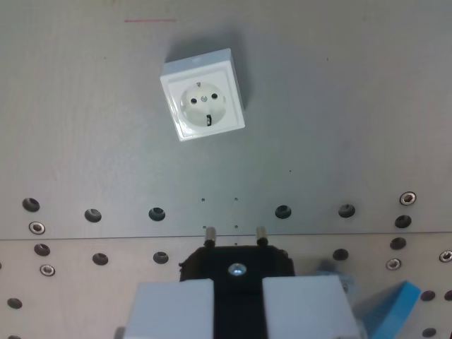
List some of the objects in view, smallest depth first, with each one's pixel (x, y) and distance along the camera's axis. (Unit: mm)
- white power socket: [201, 92], 378 mm
- blue plastic object: [386, 320], 519 mm

